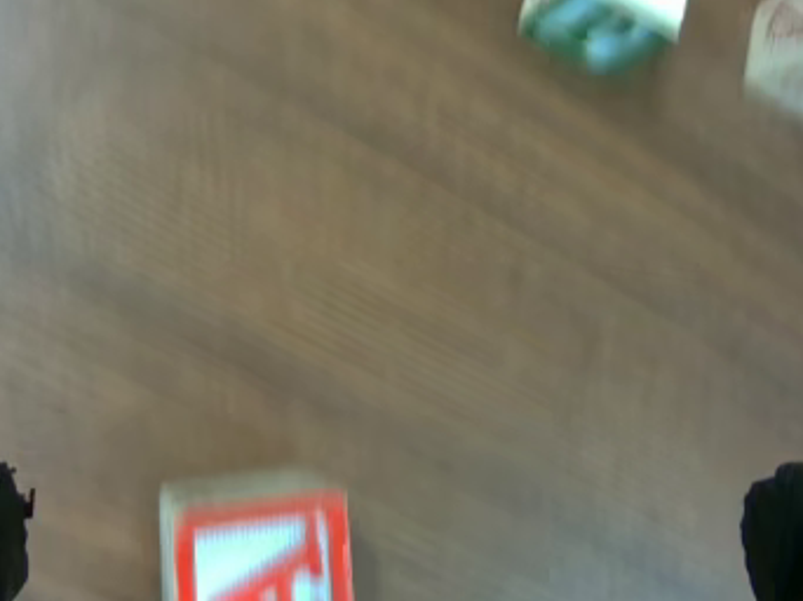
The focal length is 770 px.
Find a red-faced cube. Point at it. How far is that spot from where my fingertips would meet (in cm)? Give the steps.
Where the fingertips would meet: pixel (396, 506), depth ≈ 9.5 cm
Red-faced cube: pixel (254, 543), depth ≈ 12.7 cm
Ahead = object depth − fingertip depth = 12.7 − 9.5 = 3.2 cm
Right of the fingertips ≈ -2.4 cm
Down from the fingertips ≈ 1.7 cm
Total distance = √(ahead² + right² + down²) = √(3.2² + (-2.4)² + 1.7²) = 4.3 cm
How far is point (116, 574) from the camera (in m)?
0.146
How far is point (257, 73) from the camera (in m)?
0.174
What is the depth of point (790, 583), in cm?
9.1
